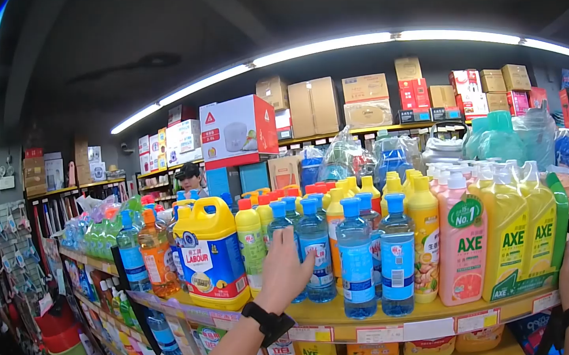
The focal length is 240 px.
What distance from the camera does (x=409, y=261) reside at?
1.143 ft

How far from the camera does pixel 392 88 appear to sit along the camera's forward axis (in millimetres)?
2156

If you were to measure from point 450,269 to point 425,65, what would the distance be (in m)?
2.525

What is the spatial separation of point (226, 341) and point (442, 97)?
9.325 feet

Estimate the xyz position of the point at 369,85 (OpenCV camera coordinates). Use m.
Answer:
(0.825, -0.944, 2.217)

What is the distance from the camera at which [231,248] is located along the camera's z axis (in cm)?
49.9

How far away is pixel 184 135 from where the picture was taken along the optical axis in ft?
9.333

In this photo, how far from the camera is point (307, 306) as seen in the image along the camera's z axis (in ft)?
1.514

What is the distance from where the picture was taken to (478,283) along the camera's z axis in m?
0.300

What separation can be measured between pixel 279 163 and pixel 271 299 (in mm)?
685

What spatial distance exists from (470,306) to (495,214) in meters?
0.179

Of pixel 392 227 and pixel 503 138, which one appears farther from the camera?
pixel 503 138

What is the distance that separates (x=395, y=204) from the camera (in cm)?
37.1

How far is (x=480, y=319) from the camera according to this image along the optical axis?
0.269 meters

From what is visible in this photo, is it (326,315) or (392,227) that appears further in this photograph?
(326,315)

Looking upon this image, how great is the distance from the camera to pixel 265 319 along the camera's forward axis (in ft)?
0.997

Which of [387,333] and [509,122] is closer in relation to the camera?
[387,333]

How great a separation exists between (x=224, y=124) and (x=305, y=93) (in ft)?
5.134

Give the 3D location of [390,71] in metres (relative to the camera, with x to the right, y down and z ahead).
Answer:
(1.026, -1.110, 2.127)

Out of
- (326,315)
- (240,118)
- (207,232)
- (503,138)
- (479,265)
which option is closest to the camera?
(479,265)

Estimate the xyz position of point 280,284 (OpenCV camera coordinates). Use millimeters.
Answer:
(-9, 163, 345)

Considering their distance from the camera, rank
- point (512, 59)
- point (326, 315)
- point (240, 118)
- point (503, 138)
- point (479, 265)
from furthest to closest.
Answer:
point (512, 59)
point (240, 118)
point (503, 138)
point (326, 315)
point (479, 265)

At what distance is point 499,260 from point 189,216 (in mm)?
622
